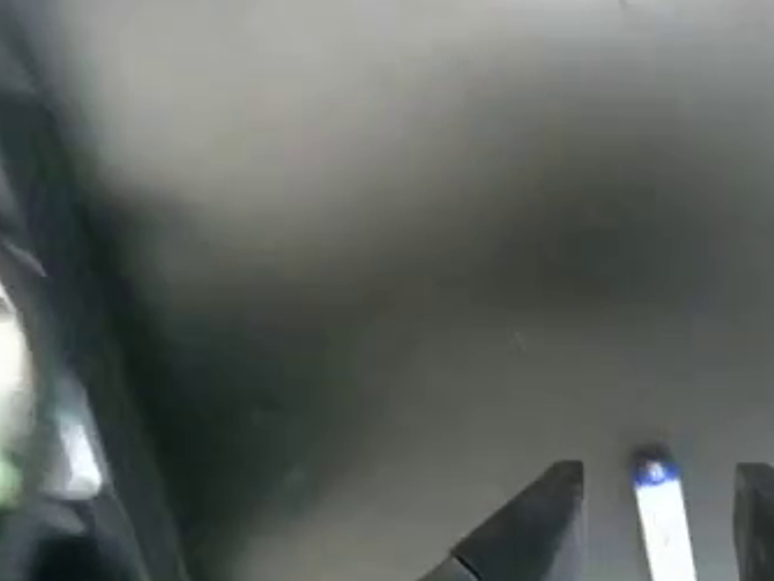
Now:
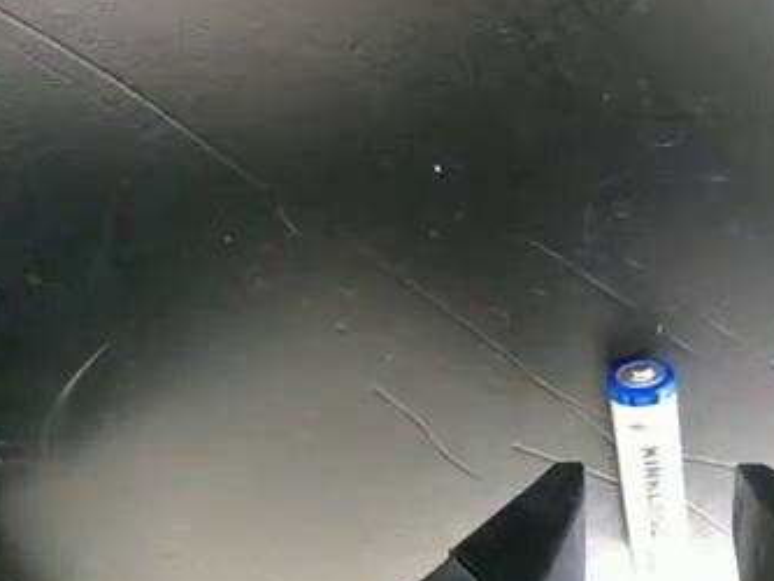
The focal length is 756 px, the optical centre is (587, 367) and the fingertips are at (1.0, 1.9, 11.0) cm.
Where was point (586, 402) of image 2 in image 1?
[619, 492]
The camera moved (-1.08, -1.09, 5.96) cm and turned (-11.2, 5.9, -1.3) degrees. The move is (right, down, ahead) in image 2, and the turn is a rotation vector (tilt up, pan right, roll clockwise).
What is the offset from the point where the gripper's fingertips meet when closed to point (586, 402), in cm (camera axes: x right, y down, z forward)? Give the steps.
Same point in image 1: (619, 492)
Lens distortion: small
With the camera's turn undone = (619, 492) rotated by (11.2, -5.9, 1.3) degrees = (540, 343)
Disparity in y = 343 - 402 = -59 px
Pixels from centre = 343 - 367 = -24 px
Depth = (focal length * move down - pixels from centre * move ahead) / disparity = (756 * (-1.09) - (-24) * 5.96) / (-59) = (-824.04 - (-143.04)) / (-59) = -681 / (-59) = 11.5 cm
Right of the camera = (x - centre x) * depth / focal length = (586 - 587) * 11.5 / 756 = 0.0 cm
Down from the camera = (y - centre y) * depth / focal length = (402 - 367) * 11.5 / 756 = 0.5 cm
From the fingertips = (right, down, depth) - fingertips = (0.0, 0.5, 11.5) - (1.0, 1.9, 11.0) = (-1.0, -1.4, 0.5) cm
Between the fingers? maybe
